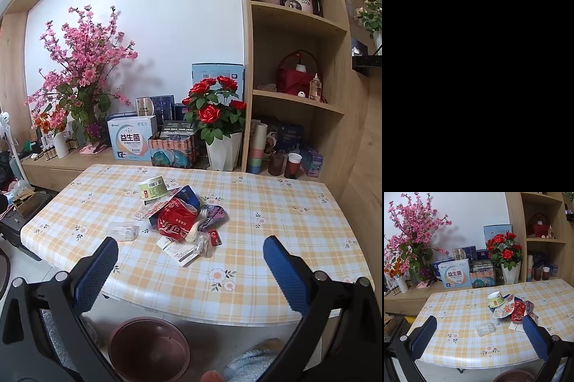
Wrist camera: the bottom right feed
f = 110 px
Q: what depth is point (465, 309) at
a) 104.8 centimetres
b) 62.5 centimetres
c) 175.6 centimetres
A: b
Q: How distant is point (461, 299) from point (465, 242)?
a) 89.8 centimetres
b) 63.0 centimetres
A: b
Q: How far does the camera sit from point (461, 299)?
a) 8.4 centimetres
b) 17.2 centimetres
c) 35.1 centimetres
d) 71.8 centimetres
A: d
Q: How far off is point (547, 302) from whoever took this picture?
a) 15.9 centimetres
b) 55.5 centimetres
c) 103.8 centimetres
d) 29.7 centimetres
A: b
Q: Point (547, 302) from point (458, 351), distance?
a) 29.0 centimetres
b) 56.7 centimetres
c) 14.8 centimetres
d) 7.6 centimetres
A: b
